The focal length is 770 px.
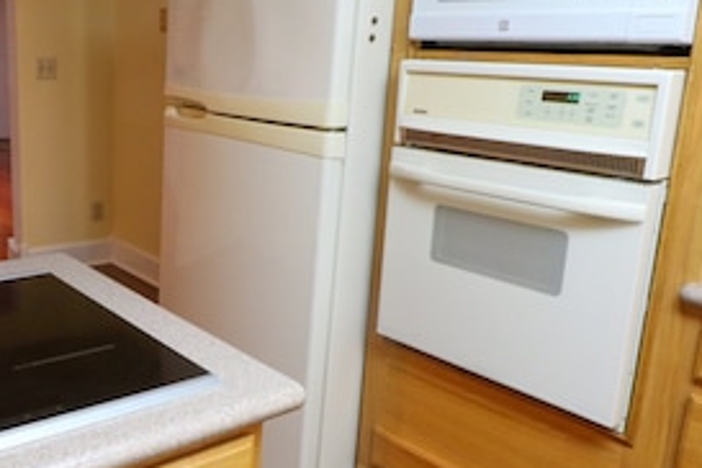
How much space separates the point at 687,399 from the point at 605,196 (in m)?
0.42

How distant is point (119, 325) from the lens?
44.1 inches

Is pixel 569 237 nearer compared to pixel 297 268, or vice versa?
pixel 569 237

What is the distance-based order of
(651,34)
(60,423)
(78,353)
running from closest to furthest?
(60,423) → (78,353) → (651,34)

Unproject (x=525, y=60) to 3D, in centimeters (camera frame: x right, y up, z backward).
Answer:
(36, 37, -180)

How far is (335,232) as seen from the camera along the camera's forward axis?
2039 mm

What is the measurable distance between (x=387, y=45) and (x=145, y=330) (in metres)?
1.17

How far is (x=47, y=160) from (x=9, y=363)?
3328 mm

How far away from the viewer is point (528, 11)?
1.74 meters

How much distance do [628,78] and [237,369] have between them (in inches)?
39.7

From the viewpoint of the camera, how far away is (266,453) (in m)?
2.27

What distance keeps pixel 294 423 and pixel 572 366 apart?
0.76 m

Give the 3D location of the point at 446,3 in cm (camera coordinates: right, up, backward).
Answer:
(20, 53, -188)

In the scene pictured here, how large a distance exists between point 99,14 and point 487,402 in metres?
3.13

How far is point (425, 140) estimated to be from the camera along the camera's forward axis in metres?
1.94

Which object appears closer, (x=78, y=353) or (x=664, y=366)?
(x=78, y=353)

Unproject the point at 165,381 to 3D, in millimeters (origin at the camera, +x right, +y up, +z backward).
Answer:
(-235, -187, -943)

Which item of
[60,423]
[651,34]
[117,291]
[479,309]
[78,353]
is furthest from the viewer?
[479,309]

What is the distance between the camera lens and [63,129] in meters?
4.04

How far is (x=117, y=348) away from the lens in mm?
1034

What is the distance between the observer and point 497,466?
6.48 ft

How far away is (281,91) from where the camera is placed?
201 centimetres

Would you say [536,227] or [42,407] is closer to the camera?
[42,407]
